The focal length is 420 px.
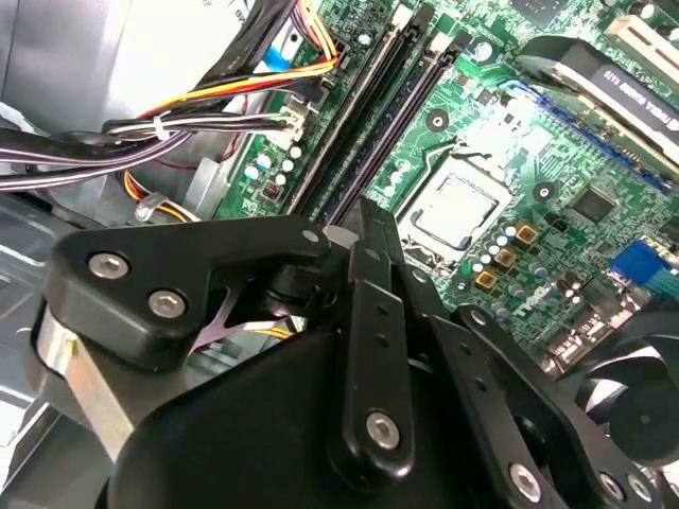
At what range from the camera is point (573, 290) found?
0.26 m

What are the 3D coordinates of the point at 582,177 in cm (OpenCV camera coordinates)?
(13.7, -4.1, 23.4)

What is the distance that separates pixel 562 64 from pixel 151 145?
0.17 metres

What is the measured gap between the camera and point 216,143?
0.25 metres

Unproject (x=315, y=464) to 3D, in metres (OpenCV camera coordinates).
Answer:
(-0.003, 0.032, 0.062)

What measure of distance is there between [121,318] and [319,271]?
0.06m

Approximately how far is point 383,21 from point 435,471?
19.8 cm

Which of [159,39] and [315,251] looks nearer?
[315,251]

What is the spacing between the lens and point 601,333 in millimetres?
272

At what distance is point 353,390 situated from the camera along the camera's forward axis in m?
0.07

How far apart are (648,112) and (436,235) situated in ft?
0.40

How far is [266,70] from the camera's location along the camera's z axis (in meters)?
0.18

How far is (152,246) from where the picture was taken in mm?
84

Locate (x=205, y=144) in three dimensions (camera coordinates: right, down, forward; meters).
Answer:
(-0.079, -0.064, 0.250)

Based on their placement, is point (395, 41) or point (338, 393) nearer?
point (338, 393)

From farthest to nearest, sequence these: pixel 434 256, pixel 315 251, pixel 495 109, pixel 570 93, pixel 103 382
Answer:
pixel 434 256 > pixel 495 109 > pixel 570 93 > pixel 315 251 > pixel 103 382

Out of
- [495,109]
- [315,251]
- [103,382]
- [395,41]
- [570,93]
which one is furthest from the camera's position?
[495,109]

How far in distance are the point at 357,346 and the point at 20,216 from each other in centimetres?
26.3

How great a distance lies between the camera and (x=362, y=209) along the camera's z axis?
15.9cm

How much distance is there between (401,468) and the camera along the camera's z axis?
60 millimetres

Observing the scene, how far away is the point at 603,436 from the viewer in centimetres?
9.3

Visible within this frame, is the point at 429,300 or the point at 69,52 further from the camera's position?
the point at 69,52

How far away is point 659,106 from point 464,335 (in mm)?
122
